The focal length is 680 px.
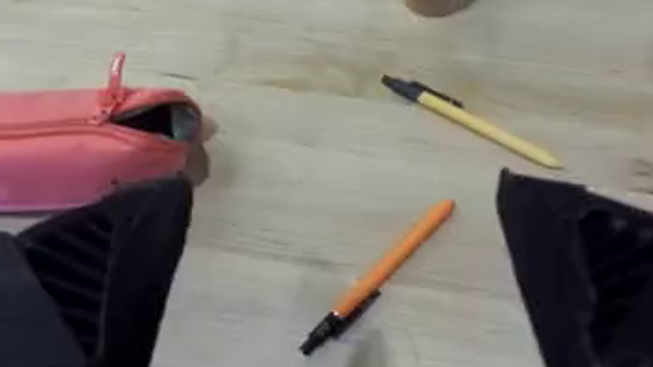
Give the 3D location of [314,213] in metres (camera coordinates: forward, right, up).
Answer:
(0.490, -0.009, -0.021)

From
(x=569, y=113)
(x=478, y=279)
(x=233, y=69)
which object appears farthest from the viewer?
(x=233, y=69)

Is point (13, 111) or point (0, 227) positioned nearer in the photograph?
point (13, 111)

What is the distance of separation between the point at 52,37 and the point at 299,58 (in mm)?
216

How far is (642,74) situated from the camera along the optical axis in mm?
501

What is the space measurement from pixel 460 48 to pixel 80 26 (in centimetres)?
32.2

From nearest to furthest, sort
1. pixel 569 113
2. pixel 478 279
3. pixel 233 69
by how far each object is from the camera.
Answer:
pixel 478 279 → pixel 569 113 → pixel 233 69

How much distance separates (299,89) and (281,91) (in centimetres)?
1.5

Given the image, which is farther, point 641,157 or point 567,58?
point 567,58

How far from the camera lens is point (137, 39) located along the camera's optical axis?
0.564m

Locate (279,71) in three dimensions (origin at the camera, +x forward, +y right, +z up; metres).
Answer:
(0.538, -0.038, 0.091)

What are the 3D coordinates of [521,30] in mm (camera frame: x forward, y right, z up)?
(527, 155, 122)

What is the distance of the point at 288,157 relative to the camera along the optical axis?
0.509 metres

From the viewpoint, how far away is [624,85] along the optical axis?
500 millimetres

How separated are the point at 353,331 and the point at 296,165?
12.9 centimetres

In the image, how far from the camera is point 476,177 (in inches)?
19.15

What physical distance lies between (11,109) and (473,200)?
32.9 cm

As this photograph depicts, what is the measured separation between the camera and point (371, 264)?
47.2 centimetres

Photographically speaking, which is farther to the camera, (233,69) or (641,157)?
(233,69)

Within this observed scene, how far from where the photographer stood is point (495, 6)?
0.538 metres

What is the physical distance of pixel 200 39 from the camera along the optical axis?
55.7 centimetres

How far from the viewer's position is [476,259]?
18.32 inches

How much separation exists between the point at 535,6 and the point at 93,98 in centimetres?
34.7
